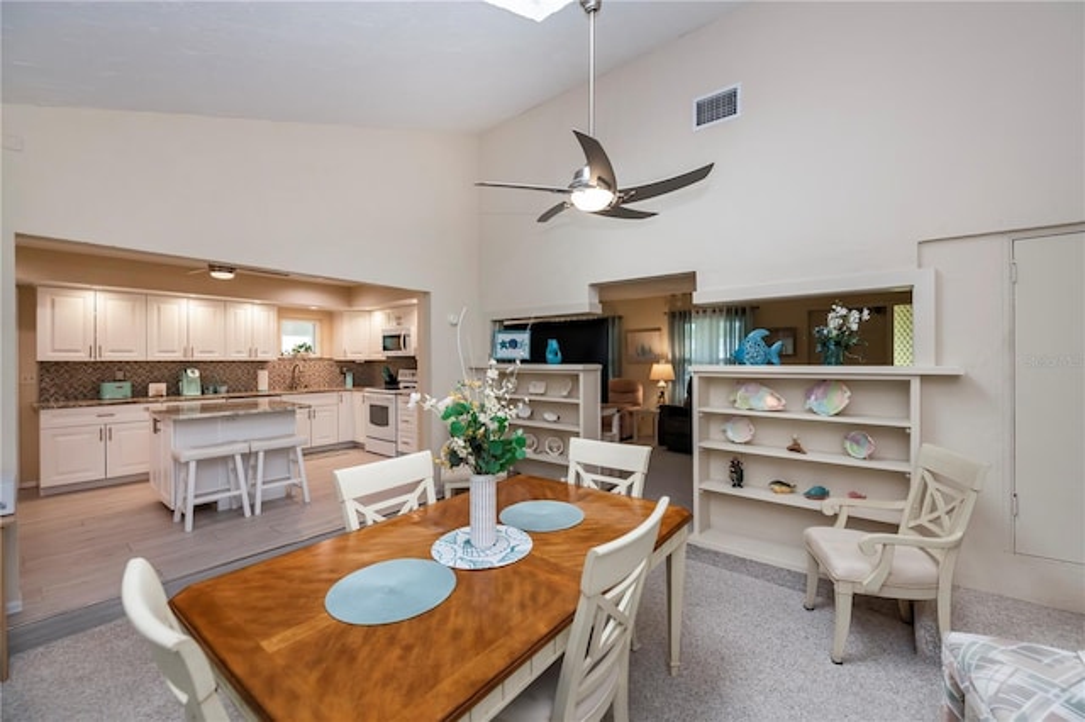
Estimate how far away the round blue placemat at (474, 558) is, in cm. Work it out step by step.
Opposite edges: (429, 551), (533, 545)
Physical size ≈ 37.4 cm
Apparent size = √((533 - 429)² + (551 - 545)²) = 104 px
Focal length ≈ 440 px
Depth = focal length · physical size / apparent size = 440 · 37.4 / 104 = 158.2 cm
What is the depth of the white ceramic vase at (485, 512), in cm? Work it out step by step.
Opposite edges: (483, 474), (483, 551)
Physical size ≈ 28.2 cm
Apparent size = 551 - 474 = 77 px
Depth = focal length · physical size / apparent size = 440 · 28.2 / 77 = 161.1 cm
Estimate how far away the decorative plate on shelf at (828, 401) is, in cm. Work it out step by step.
Opposite edges: (806, 399), (850, 399)
Physical size ≈ 29.7 cm
Apparent size = 850 - 806 = 44 px
Depth = focal length · physical size / apparent size = 440 · 29.7 / 44 = 297.0 cm
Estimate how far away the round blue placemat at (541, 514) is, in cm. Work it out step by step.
Opposite edges: (499, 516), (584, 516)
Physical size ≈ 37.3 cm
Apparent size = 584 - 499 = 85 px
Depth = focal length · physical size / apparent size = 440 · 37.3 / 85 = 193.1 cm
